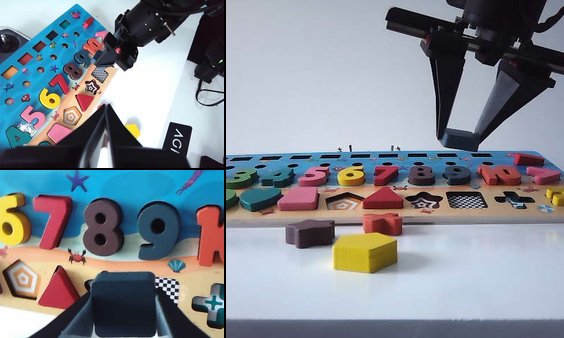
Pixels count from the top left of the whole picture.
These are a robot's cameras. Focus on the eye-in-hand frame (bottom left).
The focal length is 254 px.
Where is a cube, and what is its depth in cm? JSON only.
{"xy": [124, 304], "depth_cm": 11.5}
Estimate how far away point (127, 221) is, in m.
0.201
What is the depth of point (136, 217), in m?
0.198
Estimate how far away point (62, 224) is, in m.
0.208
